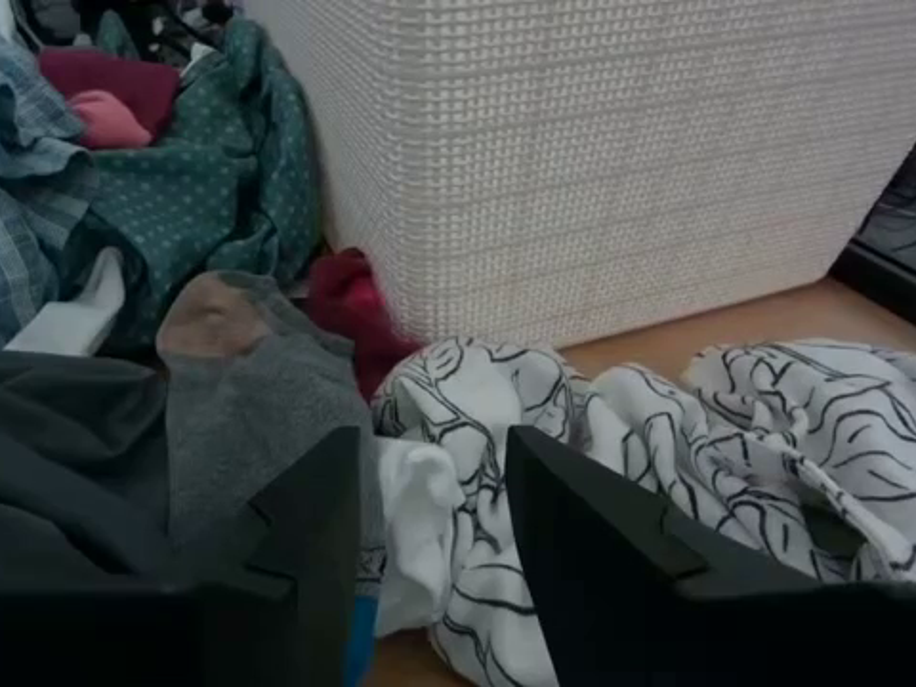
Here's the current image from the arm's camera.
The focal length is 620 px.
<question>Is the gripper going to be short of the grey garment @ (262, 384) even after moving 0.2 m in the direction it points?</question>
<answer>no</answer>
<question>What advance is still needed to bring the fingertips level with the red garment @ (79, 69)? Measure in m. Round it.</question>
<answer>0.26 m</answer>
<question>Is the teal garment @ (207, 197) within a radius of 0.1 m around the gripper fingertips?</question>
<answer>no</answer>
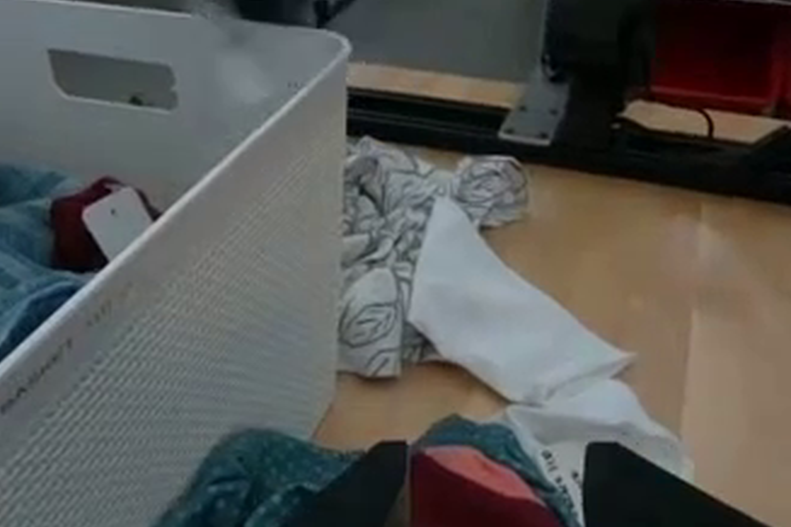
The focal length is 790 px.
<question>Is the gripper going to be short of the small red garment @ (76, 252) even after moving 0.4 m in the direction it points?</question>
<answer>no</answer>
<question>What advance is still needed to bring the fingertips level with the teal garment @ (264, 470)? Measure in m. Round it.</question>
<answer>0.20 m</answer>
